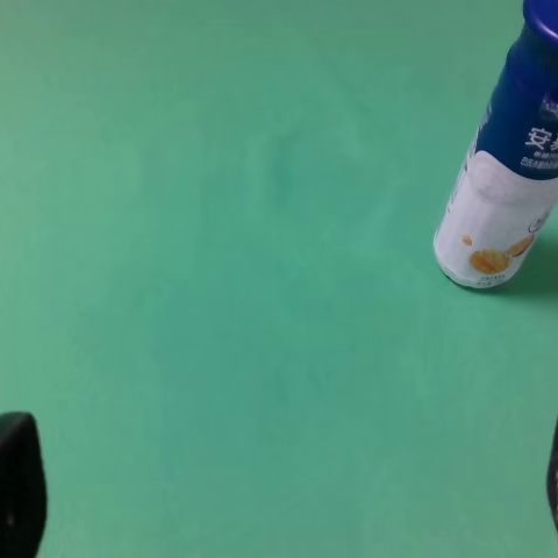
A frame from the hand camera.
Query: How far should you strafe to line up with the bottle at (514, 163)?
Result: right: 9.9 cm
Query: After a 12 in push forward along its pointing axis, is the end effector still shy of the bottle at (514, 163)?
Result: no
